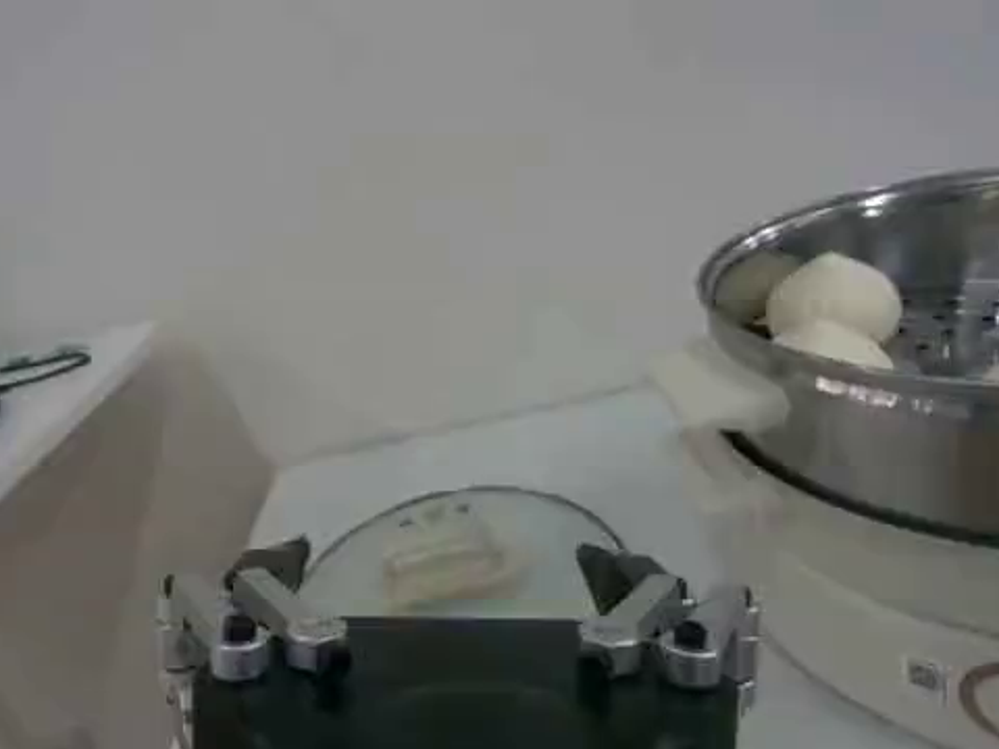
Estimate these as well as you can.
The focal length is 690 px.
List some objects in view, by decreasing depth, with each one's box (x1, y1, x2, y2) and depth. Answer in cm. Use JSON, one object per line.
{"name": "clear glass lid", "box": [300, 487, 624, 618], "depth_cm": 51.6}
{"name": "white steamed bun", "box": [768, 252, 901, 343], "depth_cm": 42.3}
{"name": "white steamed bun", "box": [774, 318, 893, 370], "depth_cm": 37.0}

